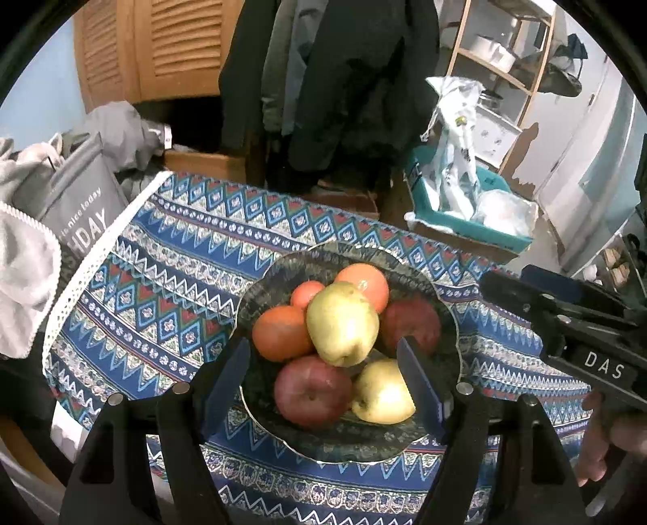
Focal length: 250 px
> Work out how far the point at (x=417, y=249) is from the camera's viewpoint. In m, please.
0.351
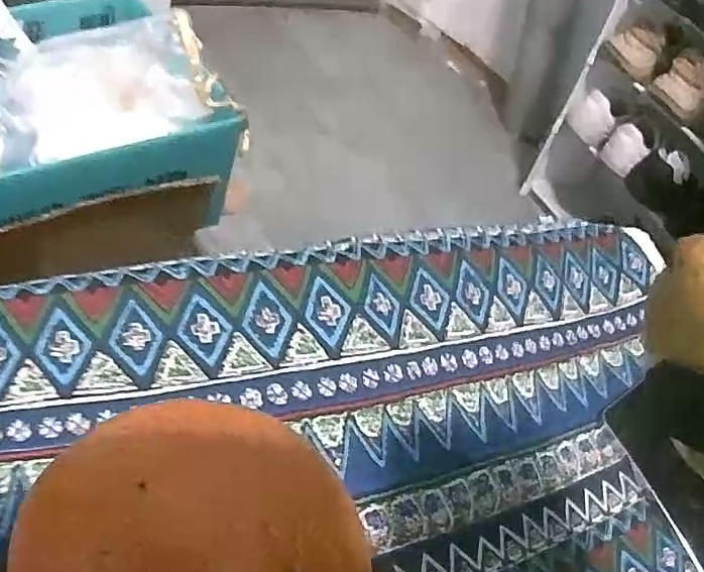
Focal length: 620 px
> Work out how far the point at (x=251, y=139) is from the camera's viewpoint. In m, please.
1.119
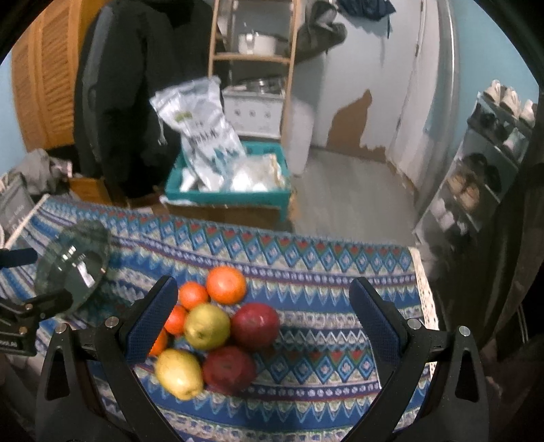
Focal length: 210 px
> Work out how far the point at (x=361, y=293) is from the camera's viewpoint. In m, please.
0.092
